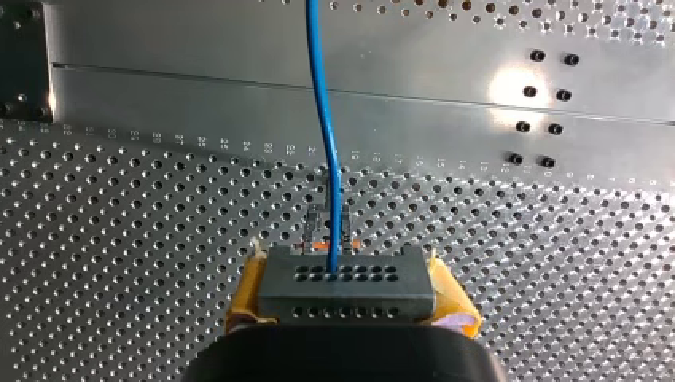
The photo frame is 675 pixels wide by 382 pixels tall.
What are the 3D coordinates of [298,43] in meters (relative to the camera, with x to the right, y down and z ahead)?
(-0.035, -0.137, 0.409)

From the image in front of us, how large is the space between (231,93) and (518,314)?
0.356 m

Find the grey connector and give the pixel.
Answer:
(346,285)

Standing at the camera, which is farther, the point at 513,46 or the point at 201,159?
the point at 201,159

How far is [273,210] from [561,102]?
279mm

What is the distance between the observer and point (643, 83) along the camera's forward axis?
423mm

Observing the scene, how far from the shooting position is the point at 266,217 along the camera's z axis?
46.0 centimetres

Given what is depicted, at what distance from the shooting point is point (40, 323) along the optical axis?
1.608ft

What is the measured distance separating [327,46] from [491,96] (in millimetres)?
150

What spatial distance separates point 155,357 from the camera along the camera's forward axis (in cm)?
50.2

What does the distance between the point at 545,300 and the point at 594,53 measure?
0.783 feet

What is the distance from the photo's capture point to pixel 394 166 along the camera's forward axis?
44.3 centimetres

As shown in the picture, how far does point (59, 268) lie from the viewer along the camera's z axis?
1.542 ft

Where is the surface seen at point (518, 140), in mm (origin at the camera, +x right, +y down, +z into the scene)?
(162, -58, 437)

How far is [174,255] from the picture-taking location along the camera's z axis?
46.8 cm

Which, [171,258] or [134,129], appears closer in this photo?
[134,129]

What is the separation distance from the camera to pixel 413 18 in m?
0.404
